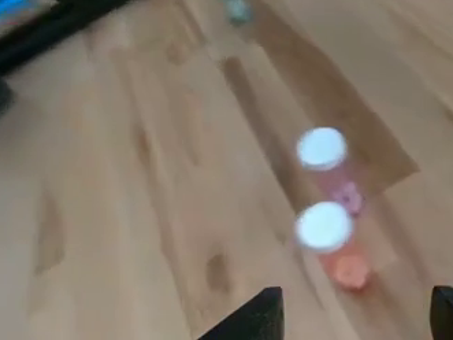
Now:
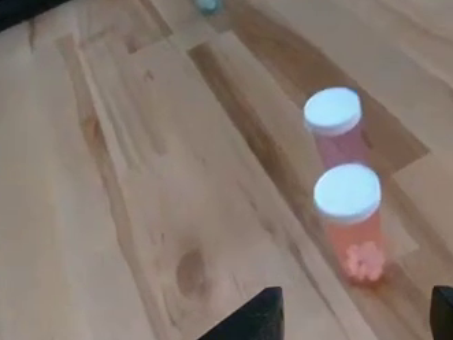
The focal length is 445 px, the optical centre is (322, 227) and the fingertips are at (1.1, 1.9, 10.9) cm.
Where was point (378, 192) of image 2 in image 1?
[349, 227]
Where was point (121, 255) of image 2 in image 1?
[164, 259]
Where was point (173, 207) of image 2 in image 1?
[205, 216]
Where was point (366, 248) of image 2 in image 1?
[352, 260]
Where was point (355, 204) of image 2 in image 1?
[330, 238]
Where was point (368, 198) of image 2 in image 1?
[341, 232]
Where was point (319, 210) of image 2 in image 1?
[303, 241]
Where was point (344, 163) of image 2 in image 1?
[323, 201]
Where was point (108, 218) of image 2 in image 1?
[155, 225]
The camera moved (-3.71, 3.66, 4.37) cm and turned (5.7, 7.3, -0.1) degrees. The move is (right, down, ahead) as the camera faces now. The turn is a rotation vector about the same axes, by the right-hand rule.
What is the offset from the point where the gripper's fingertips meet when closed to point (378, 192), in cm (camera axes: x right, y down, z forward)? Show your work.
Same point in image 1: (349, 227)
Lens distortion: small
With the camera's turn undone = (349, 227) rotated by (-5.7, -7.3, 0.1) degrees = (292, 271)
Shift in x = 292 − 378 = -86 px
Pixels from centre = 292 − 322 = -30 px
Depth = (focal length × move right − pixels from centre × move ahead) / shift = (445 × (-3.71) − (-30) × 4.37) / (-86) = (-1650.95 − (-131.1)) / (-86) = -1519.85 / (-86) = 17.7 cm
Right of the camera = (x − centre x) × depth / focal length = (378 − 322) × 17.7 / 445 = 2.2 cm
Down from the camera = (y − centre y) × depth / focal length = (192 − 227) × 17.7 / 445 = -1.4 cm
Offset = (right, down, depth) − fingertips = (2.2, -1.4, 17.7) − (1.1, 1.9, 10.9) = (1.1, -3.3, 6.8) cm
Between the fingers? no
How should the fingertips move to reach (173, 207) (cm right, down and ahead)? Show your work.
Same point in image 1: (205, 216)
Lens distortion: small
With the camera's turn undone = (205, 216) rotated by (-5.7, -7.3, 0.1) degrees = (141, 261)
Shift in y = 261 − 207 = 54 px
Pixels from centre = 261 − 227 = 34 px
Depth = (focal length × move down − pixels from centre × move ahead) / shift = (445 × 3.66 − 34 × 4.37) / 54 = (1628.7 − 148.58) / 54 = 1480.12 / 54 = 27.4 cm
Right of the camera = (x − centre x) × depth / focal length = (173 − 322) × 27.4 / 445 = -9.2 cm
Down from the camera = (y − centre y) × depth / focal length = (207 − 227) × 27.4 / 445 = -1.2 cm
Offset = (right, down, depth) − fingertips = (-9.2, -1.2, 27.4) − (1.1, 1.9, 10.9) = (-10.3, -3.1, 16.5) cm
Between the fingers? no
